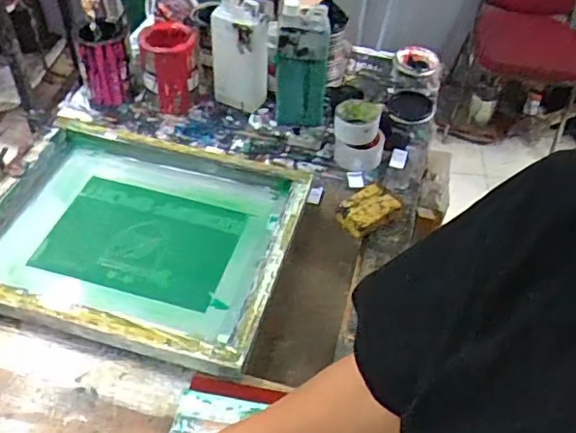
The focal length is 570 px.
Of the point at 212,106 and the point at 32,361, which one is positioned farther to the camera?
the point at 212,106

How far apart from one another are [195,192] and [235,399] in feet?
1.417

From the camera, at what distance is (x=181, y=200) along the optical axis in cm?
103.1

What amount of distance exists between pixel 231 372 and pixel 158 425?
0.118 meters

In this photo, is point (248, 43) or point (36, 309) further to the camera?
point (248, 43)

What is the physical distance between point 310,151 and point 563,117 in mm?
1963

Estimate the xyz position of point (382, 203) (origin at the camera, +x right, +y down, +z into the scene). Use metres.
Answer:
(0.166, -0.023, 1.001)

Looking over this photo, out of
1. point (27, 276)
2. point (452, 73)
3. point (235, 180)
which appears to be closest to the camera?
point (27, 276)

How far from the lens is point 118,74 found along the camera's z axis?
1.168 meters

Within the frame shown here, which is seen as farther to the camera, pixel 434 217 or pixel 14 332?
pixel 434 217

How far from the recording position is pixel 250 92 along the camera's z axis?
1.192m

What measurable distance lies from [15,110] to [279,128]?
1604 millimetres

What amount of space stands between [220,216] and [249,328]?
0.907ft

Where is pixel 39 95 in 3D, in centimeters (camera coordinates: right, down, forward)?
(-103.0, -50.2, 235.4)

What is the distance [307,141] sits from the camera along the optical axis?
1.154 meters

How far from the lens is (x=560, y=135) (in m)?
2.615

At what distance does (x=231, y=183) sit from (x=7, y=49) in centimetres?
161.2

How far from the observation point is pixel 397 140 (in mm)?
1169

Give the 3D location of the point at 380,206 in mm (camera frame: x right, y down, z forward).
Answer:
(162, -18, 996)

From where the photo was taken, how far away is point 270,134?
3.831 ft

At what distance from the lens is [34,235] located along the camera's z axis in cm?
95.3

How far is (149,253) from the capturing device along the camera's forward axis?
0.935 metres

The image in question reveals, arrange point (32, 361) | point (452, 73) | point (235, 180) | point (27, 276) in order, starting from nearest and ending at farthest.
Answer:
point (32, 361), point (27, 276), point (235, 180), point (452, 73)
